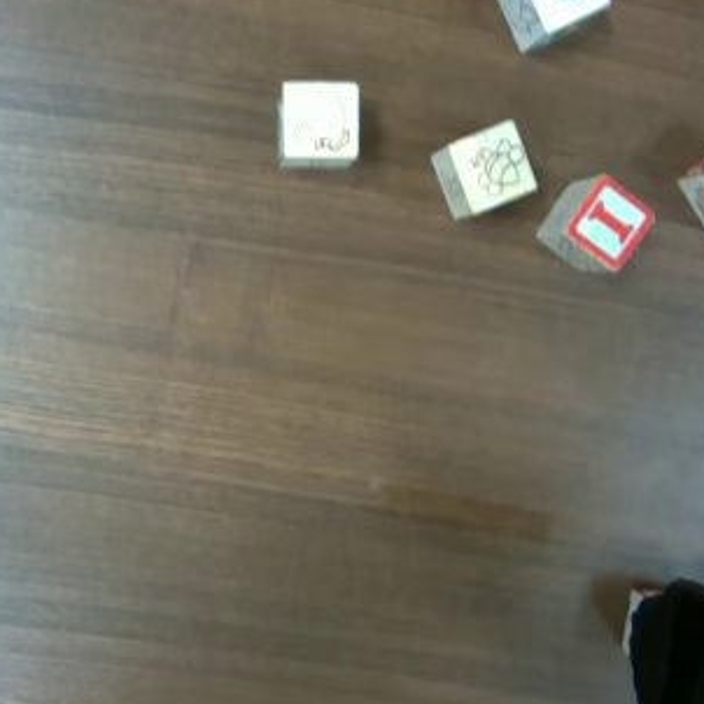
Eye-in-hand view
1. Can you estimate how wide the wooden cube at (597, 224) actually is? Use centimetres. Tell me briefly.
From the image, the width of the wooden cube at (597, 224) is estimated at 3.8 centimetres.
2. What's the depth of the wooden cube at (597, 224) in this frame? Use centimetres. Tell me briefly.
The z-distance from the camera to the wooden cube at (597, 224) is 31.5 centimetres.
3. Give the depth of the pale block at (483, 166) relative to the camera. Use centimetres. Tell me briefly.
From where the picture was taken, the pale block at (483, 166) is about 30.9 centimetres away.
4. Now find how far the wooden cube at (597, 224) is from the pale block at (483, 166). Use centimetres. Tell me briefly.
The pale block at (483, 166) and the wooden cube at (597, 224) are 5.5 centimetres apart.
